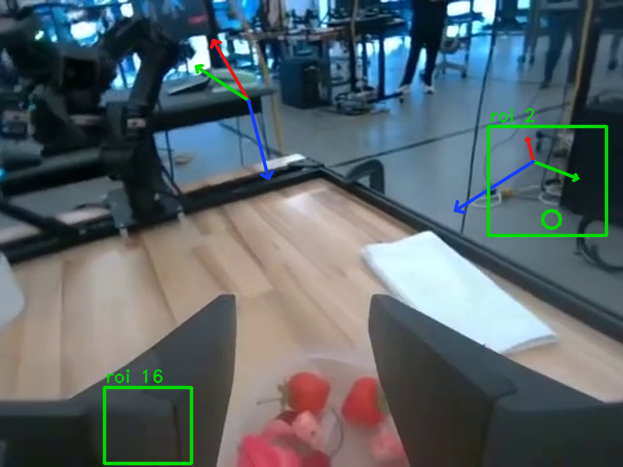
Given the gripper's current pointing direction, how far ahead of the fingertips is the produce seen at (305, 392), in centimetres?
Looks like 19.2 centimeters.
